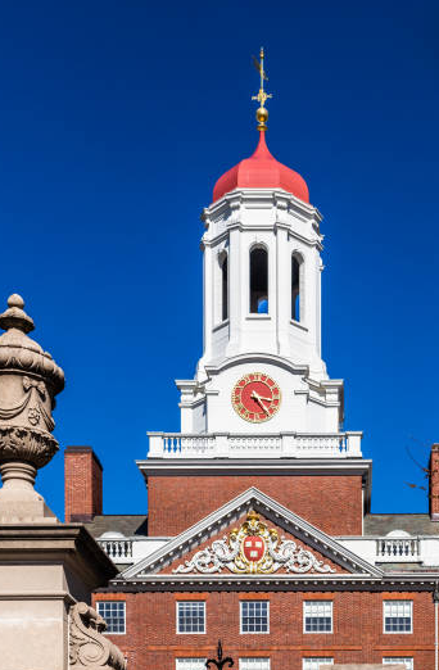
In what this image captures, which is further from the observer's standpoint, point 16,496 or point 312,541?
point 312,541

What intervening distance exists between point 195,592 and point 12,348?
153 feet

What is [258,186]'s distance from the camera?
64.2 meters

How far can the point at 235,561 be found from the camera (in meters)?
57.0

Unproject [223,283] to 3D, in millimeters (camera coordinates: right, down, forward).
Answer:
(187, -2169, 63483)

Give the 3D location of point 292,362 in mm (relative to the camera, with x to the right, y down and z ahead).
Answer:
(2855, 1086, 59944)

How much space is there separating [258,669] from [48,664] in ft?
154

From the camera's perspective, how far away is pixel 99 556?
11.5 meters

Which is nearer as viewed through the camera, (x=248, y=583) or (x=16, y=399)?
(x=16, y=399)

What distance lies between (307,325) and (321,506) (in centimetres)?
788

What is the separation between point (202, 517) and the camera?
58.3 m

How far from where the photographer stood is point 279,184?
64.2 meters

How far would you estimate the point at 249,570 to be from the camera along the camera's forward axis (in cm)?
5683

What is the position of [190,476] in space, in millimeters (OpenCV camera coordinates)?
(-1116, 5481, 58870)

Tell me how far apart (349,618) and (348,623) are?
20cm

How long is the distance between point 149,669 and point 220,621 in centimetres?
313

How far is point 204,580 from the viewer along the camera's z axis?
2236 inches

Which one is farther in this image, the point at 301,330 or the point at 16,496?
the point at 301,330

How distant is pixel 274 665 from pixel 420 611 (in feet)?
18.8

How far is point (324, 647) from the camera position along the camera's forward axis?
55.8 m

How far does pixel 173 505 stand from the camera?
193 ft
